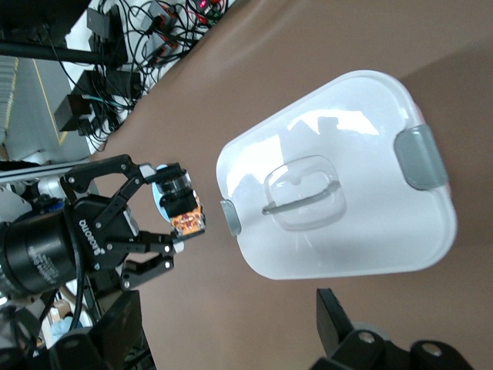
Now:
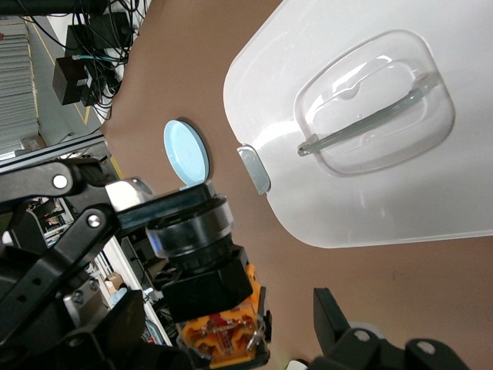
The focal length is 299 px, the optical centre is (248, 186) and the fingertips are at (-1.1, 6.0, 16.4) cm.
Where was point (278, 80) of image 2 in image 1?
[256, 164]
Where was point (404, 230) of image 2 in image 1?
[323, 268]
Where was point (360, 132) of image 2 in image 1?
[299, 205]
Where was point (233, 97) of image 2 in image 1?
[225, 168]
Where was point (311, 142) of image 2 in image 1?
[271, 206]
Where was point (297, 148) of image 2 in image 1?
[262, 209]
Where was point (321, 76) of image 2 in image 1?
[282, 168]
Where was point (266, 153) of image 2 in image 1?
[241, 208]
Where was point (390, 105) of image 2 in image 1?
[315, 194]
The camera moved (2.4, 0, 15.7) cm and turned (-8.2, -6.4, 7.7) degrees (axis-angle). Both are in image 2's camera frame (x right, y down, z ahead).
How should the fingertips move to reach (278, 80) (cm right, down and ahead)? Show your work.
Same point in image 1: (256, 164)
Lens distortion: small
With the camera's turn undone = (256, 164) rotated by (8.2, 6.4, -7.7) degrees = (284, 117)
Parallax in y = 117 - 80 = 37 px
Pixels from centre = 117 - 186 = -69 px
Depth = (focal length * move down - pixels from centre * move ahead) / parallax = (299 * 0 - (-69) * 15.7) / 37 = (0 - (-1083.3)) / 37 = 1083.3 / 37 = 29.3 cm
Right of the camera = (x - centre x) * depth / focal length = (278 - 248) * 29.3 / 299 = 2.9 cm
Down from the camera = (y - centre y) * depth / focal length = (80 - 186) * 29.3 / 299 = -10.4 cm
From the fingertips = (right, down, depth) - fingertips = (2.9, -10.4, 29.3) - (-1.1, 6.0, 16.4) = (4.0, -16.4, 12.9) cm
Is that point where the fingertips would close? no
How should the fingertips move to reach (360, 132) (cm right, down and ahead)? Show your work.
Same point in image 1: (299, 205)
Lens distortion: small
With the camera's turn undone = (299, 205) rotated by (8.2, 6.4, -7.7) degrees = (334, 153)
Parallax in x = 334 - 360 = -26 px
Pixels from centre = 334 - 248 = 86 px
Depth = (focal length * move right - pixels from centre * move ahead) / parallax = (299 * 2.4 - 86 * 15.7) / (-26) = (717.6 - 1350.2) / (-26) = -632.6 / (-26) = 24.3 cm
Right of the camera = (x - centre x) * depth / focal length = (360 - 248) * 24.3 / 299 = 9.1 cm
Down from the camera = (y - centre y) * depth / focal length = (132 - 186) * 24.3 / 299 = -4.4 cm
From the fingertips = (right, down, depth) - fingertips = (9.1, -4.4, 24.3) - (-1.1, 6.0, 16.4) = (10.2, -10.4, 7.9) cm
Is that point where the fingertips would close? no
